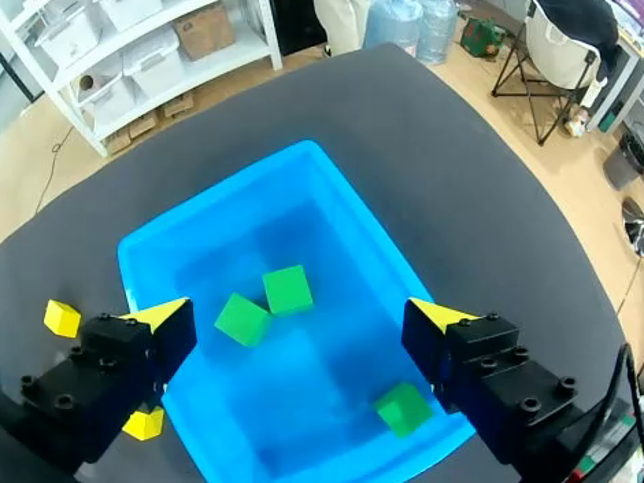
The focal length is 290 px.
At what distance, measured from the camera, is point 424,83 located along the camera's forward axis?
31.0 cm

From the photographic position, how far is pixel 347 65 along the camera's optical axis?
32.9 cm

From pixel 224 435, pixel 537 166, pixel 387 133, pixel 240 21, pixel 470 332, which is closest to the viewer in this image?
pixel 470 332

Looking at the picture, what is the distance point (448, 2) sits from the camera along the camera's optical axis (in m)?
0.947

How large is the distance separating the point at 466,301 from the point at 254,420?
0.198 metres

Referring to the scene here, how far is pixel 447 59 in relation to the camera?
129.9 cm

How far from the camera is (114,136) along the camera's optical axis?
1.223 meters

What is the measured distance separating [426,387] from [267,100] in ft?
1.120

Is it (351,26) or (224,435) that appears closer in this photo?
(224,435)

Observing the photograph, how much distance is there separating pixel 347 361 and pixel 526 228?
21.1 cm

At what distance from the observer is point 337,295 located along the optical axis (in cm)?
22.7

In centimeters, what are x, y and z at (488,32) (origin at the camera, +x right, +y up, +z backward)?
(98.6, 114.6, -112.7)

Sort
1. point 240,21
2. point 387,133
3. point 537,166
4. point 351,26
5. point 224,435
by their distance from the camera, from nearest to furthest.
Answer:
point 224,435 < point 387,133 < point 351,26 < point 537,166 < point 240,21

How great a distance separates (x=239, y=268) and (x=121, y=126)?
1.417 metres

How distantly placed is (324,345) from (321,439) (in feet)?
0.266

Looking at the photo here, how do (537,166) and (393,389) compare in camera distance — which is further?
(537,166)

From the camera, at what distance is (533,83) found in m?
1.234

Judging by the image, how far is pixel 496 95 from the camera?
3.921 ft

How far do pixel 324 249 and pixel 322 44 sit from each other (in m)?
1.649

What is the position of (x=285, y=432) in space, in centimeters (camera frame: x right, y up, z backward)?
(-2.6, -15.3, -19.2)

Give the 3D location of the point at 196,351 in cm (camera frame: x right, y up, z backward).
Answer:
(-10.3, -9.6, -21.7)

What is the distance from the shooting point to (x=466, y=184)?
0.258 meters

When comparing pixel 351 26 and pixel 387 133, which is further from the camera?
pixel 351 26
